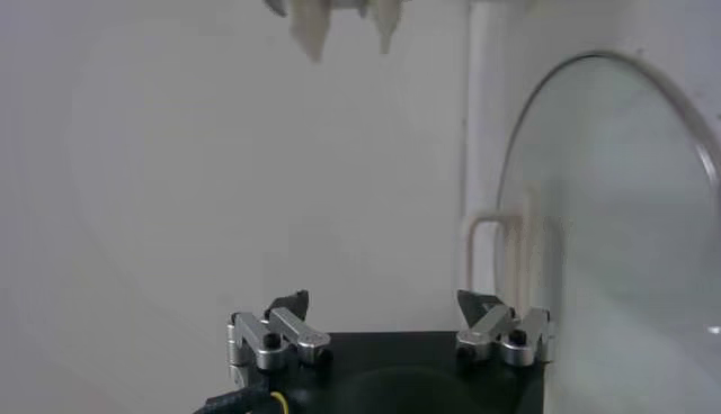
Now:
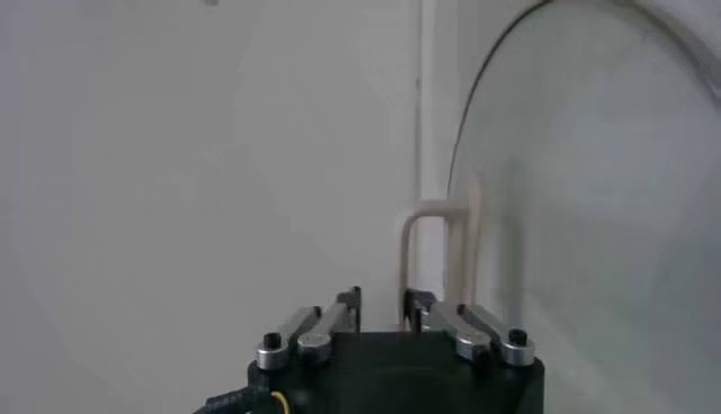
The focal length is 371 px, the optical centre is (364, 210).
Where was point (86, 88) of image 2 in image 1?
[183, 121]
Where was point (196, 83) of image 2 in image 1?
[272, 118]
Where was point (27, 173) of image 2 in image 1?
[130, 191]
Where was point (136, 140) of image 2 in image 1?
[219, 164]
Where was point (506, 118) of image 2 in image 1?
[547, 143]
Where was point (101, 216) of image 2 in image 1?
[184, 229]
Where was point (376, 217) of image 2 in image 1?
[424, 238]
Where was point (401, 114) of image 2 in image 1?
[448, 145]
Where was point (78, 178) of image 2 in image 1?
[169, 196]
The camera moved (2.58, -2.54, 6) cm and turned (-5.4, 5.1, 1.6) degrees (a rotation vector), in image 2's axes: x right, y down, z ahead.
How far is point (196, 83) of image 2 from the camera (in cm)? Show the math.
Same point in image 1: (272, 118)
Lens distortion: small
Corrected for the turn = (272, 118) rotated by (5.4, -5.1, -1.6) degrees = (230, 80)
Parallax in x = 230 − 196 = 34 px
Pixels from centre = 230 − 364 = -134 px
Depth = (focal length × move right − pixels from centre × move ahead) ÷ parallax = (371 × 2.58 − (-134) × 6) ÷ 34 = (957.18 − (-804)) ÷ 34 = 1761.18 ÷ 34 = 51.8 cm
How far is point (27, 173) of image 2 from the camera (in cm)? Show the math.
Same point in image 1: (130, 191)
Lens distortion: small
Corrected for the turn = (130, 191) rotated by (5.4, -5.1, -1.6) degrees = (78, 161)
Parallax in x = 78 − 27 = 51 px
Pixels from centre = 78 − 364 = -286 px
Depth = (focal length × move right − pixels from centre × move ahead) ÷ parallax = (371 × 2.58 − (-286) × 6) ÷ 51 = (957.18 − (-1716)) ÷ 51 = 2673.18 ÷ 51 = 52.4 cm
